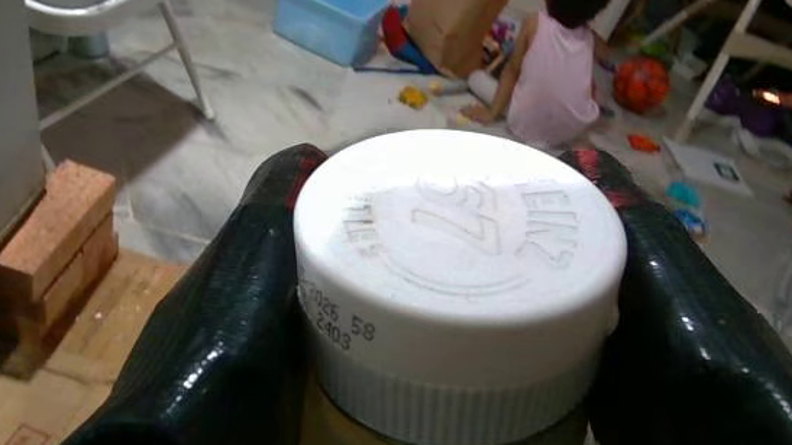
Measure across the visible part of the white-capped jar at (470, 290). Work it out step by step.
Actual size ≈ 3.3 cm
Endpoints: (300, 290), (617, 290)
Size in the image = 617 - 300 = 317 px
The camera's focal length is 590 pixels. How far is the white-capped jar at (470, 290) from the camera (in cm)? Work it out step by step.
Distance = focal length × actual size / size in the image = 590 × 3.3 / 317 = 6.1 cm
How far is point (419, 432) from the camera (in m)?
0.062
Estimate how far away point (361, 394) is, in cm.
6.2
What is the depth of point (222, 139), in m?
1.284
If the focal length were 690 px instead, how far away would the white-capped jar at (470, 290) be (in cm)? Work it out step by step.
Distance = focal length × actual size / size in the image = 690 × 3.3 / 317 = 7.2 cm
